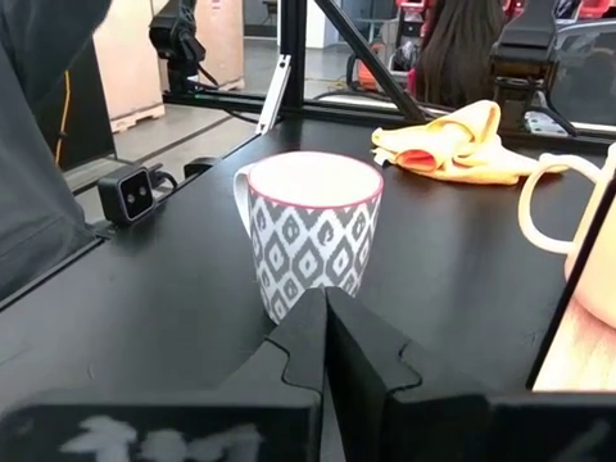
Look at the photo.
depth of the spot at (258,23)
(a) 2302 mm
(b) 4630 mm
(c) 18733 mm
(d) 9314 mm
b
Tell me how far into the scene the spot at (402,102) sits, measured from the camera.
(a) 152 mm
(b) 1483 mm
(c) 693 mm
(d) 324 mm
c
Depth difference? the spot at (404,119) vs. the spot at (497,430).
(a) 674 mm
(b) 367 mm
a
How far away does the spot at (238,300) sit from the point where this was shot?
(a) 163 mm
(b) 318 mm
(c) 620 mm
(d) 83 mm
b
Farther one, the spot at (207,127) or the spot at (209,330)?
(a) the spot at (207,127)
(b) the spot at (209,330)
a
